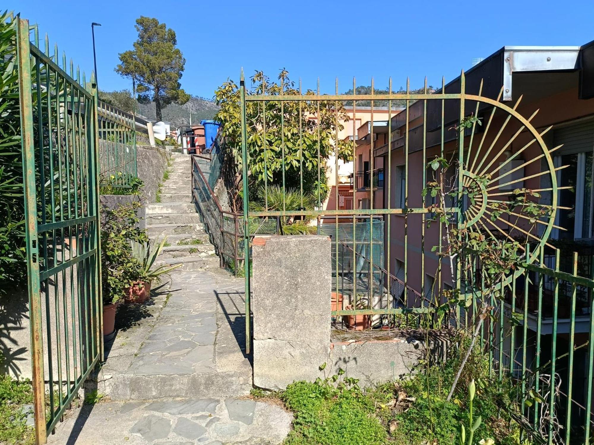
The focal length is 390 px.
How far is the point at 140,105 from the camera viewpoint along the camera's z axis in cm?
4159

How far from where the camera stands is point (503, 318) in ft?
10.1

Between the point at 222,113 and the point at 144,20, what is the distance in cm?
2460

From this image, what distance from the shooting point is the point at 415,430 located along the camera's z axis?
285 cm

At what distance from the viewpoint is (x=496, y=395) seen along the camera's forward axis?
2.95 m

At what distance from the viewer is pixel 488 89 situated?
4555 millimetres

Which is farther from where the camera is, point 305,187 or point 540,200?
point 305,187

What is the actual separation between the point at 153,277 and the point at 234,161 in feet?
18.2

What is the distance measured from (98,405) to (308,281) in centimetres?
204

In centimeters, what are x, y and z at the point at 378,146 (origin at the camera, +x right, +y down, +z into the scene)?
(276, -255, 1323)

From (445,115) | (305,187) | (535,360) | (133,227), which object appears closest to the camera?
(535,360)

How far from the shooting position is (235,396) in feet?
11.3

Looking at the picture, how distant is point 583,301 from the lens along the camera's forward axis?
231 inches

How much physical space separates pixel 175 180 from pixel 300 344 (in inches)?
414

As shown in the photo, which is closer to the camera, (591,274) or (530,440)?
(591,274)

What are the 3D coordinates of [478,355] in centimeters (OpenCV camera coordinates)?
(149, 109, 321)

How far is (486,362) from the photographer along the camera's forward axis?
10.6 feet

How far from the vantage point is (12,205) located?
10.8 ft

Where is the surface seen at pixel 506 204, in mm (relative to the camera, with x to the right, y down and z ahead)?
(1740, -147, 3258)

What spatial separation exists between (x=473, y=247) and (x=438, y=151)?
26.1ft

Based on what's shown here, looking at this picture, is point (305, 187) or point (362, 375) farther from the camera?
point (305, 187)

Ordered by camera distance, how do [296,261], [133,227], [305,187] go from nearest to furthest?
1. [296,261]
2. [133,227]
3. [305,187]

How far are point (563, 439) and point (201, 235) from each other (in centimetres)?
781
